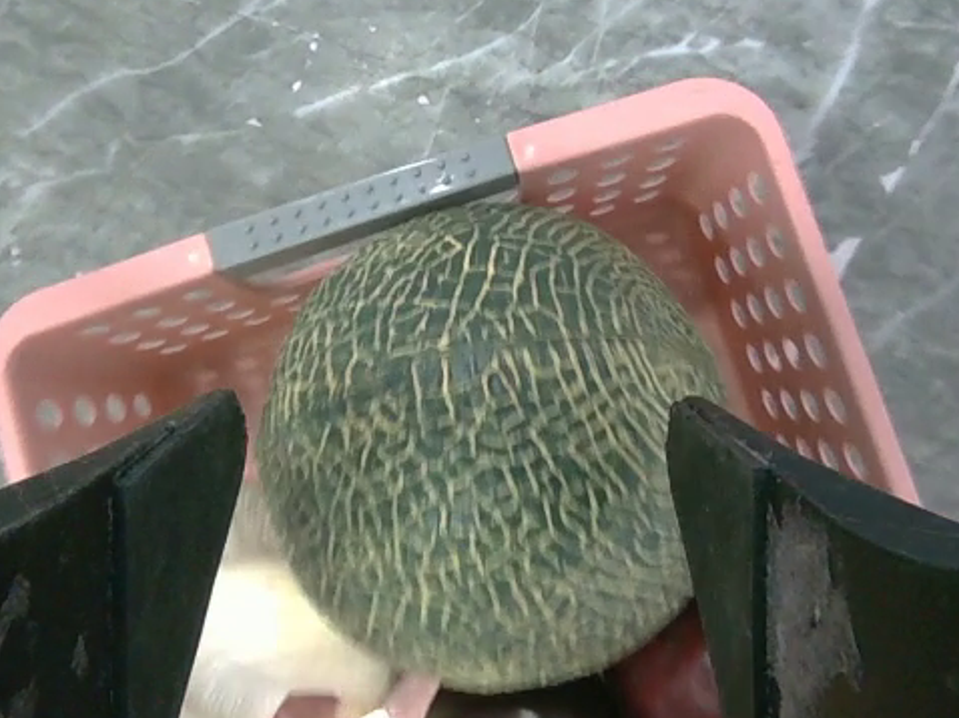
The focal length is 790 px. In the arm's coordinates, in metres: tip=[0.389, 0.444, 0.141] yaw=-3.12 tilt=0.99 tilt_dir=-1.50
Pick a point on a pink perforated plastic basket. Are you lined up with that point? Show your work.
Pink perforated plastic basket: at (681, 167)
Spot straight below the gripper: (474, 402)
Offset right in the image ≈ 0.053 m
Offset up in the image ≈ 0.067 m
Image right, in the arm's axes = (cos(yaw), sin(yaw)) = (cos(-3.12), sin(-3.12)) = (-1.000, -0.022)
Image up, in the arm's axes = (-sin(yaw), cos(yaw)) = (0.022, -1.000)
Move = offset right · image right + offset up · image up = 0.053 · (-1.000, -0.022) + 0.067 · (0.022, -1.000) = (-0.052, -0.068) m
New position = tip + move = (0.389, 0.444) + (-0.052, -0.068) = (0.337, 0.376) m
Distance to move = √((-0.052)² + (-0.068)²) = 0.086 m
Lined up (within 0.02 m)? 0.086 ≥ 0.02, so no
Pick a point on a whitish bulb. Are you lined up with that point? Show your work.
Whitish bulb: at (265, 648)
Spot straight below the gripper: (474, 402)
Offset right in the image ≈ -0.062 m
Offset up in the image ≈ -0.068 m
Image right, in the arm's axes = (cos(yaw), sin(yaw)) = (cos(-3.12), sin(-3.12)) = (-1.000, -0.022)
Image up, in the arm's axes = (-sin(yaw), cos(yaw)) = (0.022, -1.000)
Move = offset right · image right + offset up · image up = -0.062 · (-1.000, -0.022) + (-0.068) · (0.022, -1.000) = (0.061, 0.069) m
New position = tip + move = (0.389, 0.444) + (0.061, 0.069) = (0.450, 0.513) m
Distance to move = √(0.061² + 0.069²) = 0.092 m
Lined up (within 0.02 m)? 0.092 ≥ 0.02, so no
